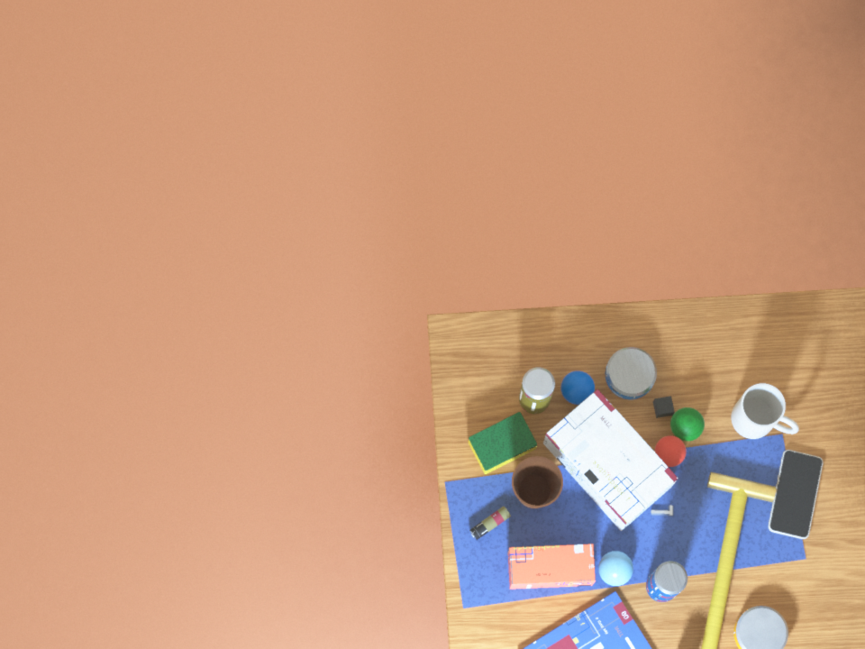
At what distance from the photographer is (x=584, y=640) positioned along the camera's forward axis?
319.1 cm

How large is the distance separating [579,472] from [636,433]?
0.113 metres

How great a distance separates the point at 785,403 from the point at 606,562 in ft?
1.280

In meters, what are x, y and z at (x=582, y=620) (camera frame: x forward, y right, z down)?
(3.199, 0.246, 0.485)

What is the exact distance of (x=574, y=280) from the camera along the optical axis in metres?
4.221

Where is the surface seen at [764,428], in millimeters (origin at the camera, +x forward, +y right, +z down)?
(3190, 543, 170)

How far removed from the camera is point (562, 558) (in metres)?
3.163

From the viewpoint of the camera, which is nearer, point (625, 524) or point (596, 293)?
point (625, 524)

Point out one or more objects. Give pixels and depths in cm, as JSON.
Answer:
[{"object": "sponge", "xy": [502, 443], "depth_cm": 324.0}, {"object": "box", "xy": [609, 460], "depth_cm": 317.6}]

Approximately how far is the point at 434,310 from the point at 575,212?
0.378m

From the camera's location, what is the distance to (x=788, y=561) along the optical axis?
323.2 centimetres

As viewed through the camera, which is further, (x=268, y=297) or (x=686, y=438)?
(x=268, y=297)

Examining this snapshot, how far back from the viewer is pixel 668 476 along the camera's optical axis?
3.170 m

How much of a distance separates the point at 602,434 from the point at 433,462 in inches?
38.82

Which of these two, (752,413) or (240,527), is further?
(240,527)

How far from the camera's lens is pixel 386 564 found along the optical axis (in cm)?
407.5

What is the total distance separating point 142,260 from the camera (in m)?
4.231

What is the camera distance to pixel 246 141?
4.295 m
